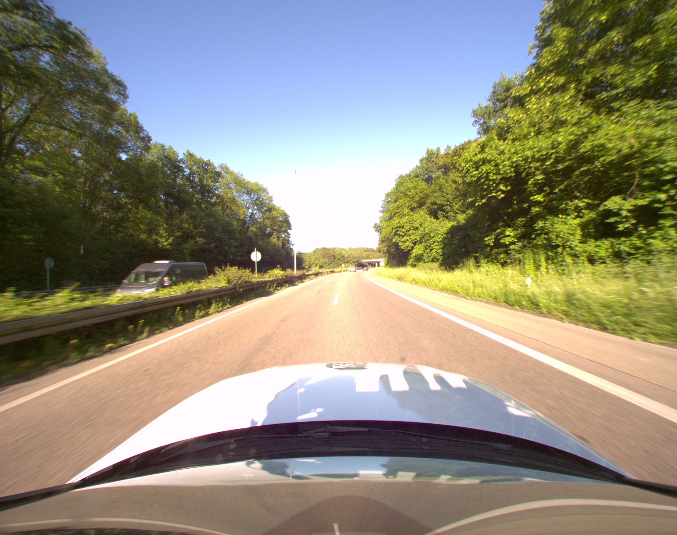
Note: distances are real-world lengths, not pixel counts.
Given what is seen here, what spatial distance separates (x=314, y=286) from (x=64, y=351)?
55.7 feet

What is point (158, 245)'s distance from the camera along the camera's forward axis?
28.8 metres

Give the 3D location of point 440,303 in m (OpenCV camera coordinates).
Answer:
(4.12, 1.58, 10.72)

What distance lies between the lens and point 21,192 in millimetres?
17106

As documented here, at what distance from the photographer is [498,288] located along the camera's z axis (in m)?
11.2

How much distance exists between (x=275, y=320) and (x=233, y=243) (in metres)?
42.4

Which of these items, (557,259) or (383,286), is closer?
(557,259)

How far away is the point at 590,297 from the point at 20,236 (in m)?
29.7

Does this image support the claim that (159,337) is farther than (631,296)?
No

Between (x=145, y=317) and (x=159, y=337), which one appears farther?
(x=145, y=317)

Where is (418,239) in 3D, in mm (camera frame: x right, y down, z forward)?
(10342, -3597, 34923)

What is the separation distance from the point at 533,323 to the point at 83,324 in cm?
1026

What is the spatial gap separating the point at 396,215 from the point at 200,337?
39.5 metres

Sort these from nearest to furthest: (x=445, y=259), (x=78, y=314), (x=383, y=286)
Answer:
(x=78, y=314) → (x=383, y=286) → (x=445, y=259)

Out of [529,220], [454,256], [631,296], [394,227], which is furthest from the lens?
[394,227]

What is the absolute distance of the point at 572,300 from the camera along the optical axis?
717 centimetres

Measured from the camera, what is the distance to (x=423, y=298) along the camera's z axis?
12.5 m

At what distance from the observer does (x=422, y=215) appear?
36.6m

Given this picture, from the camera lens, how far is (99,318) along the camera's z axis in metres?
5.12

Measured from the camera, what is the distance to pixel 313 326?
663 cm

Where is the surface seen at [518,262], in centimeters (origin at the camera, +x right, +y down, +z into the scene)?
(996, -21, 1441)

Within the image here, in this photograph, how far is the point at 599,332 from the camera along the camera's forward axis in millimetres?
5777

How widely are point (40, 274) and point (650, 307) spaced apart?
32.4m
